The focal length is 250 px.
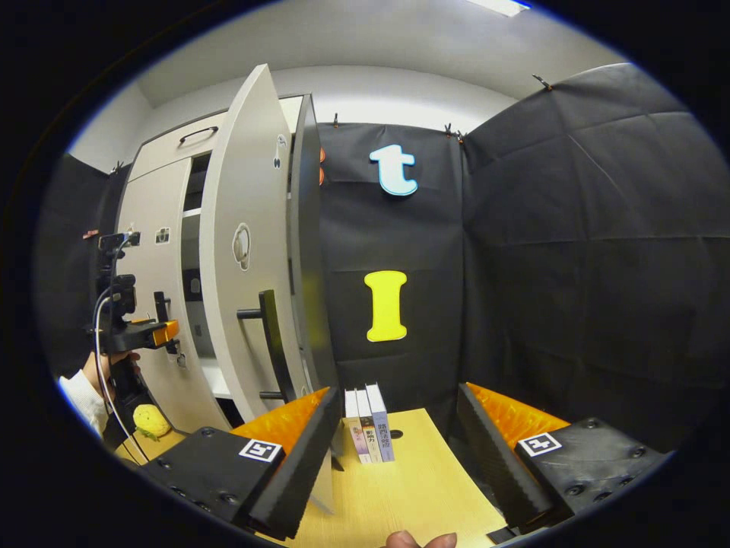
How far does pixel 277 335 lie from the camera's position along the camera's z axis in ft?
0.68

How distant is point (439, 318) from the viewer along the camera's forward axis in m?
0.98

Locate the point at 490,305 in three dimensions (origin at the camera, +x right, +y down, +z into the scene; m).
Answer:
(0.469, 0.135, 0.827)

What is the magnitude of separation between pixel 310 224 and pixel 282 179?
0.17 metres

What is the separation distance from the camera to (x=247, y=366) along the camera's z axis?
0.20 m

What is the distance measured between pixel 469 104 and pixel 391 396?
1841 mm

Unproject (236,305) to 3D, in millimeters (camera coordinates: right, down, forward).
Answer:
(-120, 32, 203)

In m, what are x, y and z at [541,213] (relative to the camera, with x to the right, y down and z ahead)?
(0.509, -0.208, 0.556)

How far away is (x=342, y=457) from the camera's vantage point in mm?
529

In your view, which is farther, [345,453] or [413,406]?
[413,406]

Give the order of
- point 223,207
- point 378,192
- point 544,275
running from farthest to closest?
point 378,192 > point 544,275 > point 223,207

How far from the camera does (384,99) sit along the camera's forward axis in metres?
0.97

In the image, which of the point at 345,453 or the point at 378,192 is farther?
the point at 378,192

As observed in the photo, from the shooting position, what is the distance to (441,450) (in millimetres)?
502

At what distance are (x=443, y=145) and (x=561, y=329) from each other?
3.325 ft

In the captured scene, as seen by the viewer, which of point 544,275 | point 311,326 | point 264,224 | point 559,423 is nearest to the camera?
point 559,423

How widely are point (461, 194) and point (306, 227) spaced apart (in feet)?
2.60

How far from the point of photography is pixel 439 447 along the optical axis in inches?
20.45

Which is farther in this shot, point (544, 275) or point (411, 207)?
point (411, 207)

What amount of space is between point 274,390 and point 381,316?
72.4 centimetres

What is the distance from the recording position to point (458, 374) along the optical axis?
99.5 centimetres

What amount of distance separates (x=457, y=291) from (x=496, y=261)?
0.854 feet

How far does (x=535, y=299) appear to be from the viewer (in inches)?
23.57
